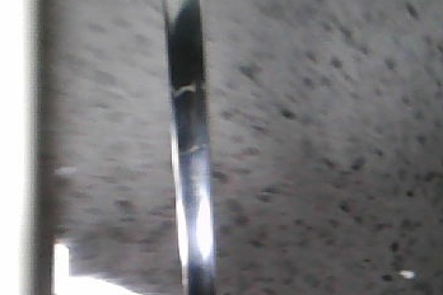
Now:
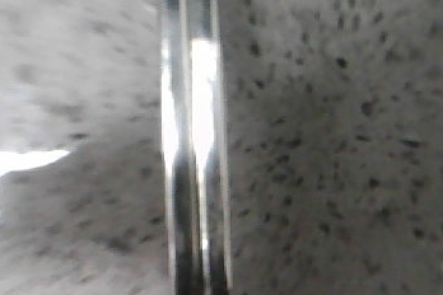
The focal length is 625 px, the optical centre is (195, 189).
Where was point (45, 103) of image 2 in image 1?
out of view
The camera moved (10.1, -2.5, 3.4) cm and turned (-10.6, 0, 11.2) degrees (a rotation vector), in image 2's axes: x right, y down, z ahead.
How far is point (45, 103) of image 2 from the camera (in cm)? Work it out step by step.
Match in image 1: out of view, so can't triangulate
Depth by eye ≈ 12.2 cm
